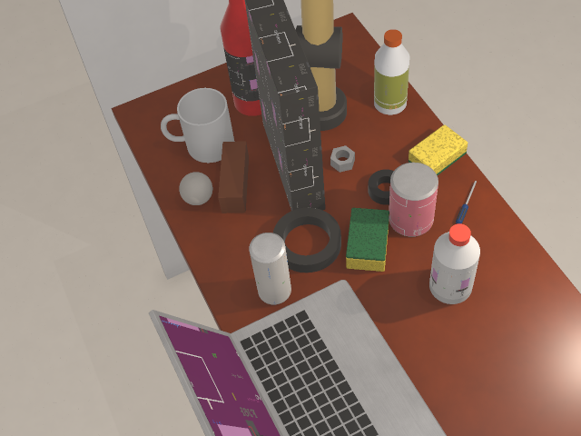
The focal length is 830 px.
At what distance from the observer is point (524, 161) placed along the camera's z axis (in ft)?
8.057

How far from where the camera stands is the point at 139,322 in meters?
2.241

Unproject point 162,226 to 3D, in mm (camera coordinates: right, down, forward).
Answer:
(-328, 22, 2122)

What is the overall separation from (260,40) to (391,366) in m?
0.516

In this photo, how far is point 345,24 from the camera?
1.647m

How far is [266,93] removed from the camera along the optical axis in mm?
1308

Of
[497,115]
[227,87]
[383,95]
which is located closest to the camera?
[383,95]

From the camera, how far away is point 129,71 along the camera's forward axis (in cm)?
168.5

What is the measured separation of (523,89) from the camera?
2616 millimetres

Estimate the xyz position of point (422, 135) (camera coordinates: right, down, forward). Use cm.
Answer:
(23.6, -14.7, 147.1)

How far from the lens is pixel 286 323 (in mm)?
1266

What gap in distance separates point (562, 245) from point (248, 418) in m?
1.433

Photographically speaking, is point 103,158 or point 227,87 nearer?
point 227,87

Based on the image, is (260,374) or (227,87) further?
(227,87)

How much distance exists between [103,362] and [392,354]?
1.167 meters

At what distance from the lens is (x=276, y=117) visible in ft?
4.111

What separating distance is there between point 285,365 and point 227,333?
103mm
